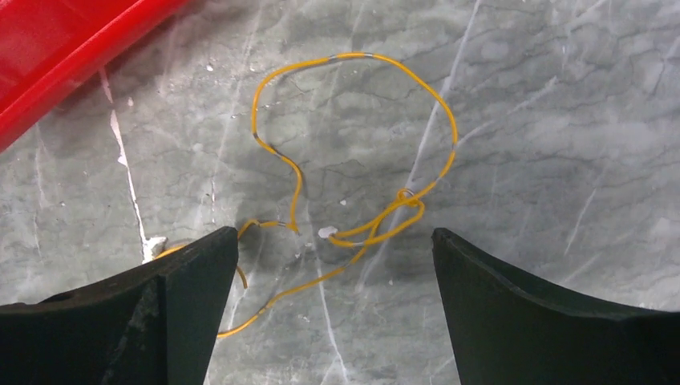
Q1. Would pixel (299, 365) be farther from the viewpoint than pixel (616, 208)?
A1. Yes

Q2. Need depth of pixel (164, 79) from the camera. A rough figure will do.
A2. About 137mm

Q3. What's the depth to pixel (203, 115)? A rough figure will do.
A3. About 141mm

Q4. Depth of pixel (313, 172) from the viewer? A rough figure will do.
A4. About 146mm

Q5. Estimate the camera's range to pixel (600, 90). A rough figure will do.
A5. About 133mm

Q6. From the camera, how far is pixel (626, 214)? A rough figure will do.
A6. About 147mm

